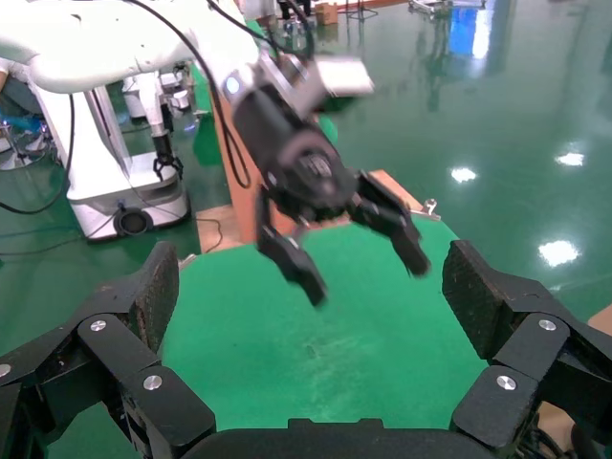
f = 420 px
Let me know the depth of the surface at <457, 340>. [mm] 645 mm
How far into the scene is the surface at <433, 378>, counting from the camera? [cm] 59.6 cm
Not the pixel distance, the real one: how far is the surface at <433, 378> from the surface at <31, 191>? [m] 3.138 m
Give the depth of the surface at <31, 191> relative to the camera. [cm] 285.1 cm
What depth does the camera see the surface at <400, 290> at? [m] 0.744 m
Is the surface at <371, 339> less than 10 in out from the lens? no
